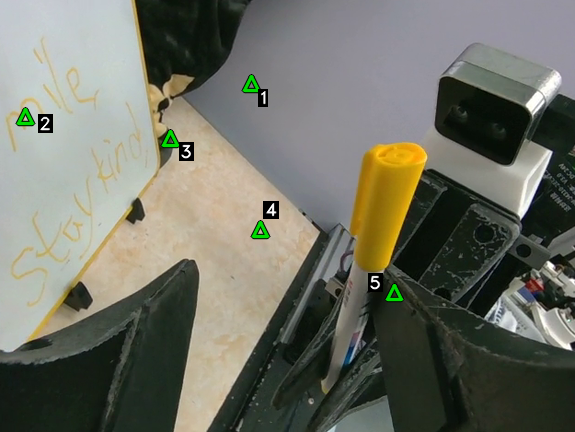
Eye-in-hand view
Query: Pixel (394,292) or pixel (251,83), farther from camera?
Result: pixel (251,83)
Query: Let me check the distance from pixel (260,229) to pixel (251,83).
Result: 31 cm
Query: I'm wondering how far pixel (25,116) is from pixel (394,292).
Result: 33 cm
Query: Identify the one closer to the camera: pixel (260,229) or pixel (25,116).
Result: pixel (25,116)
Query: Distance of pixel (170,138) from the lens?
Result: 69 cm
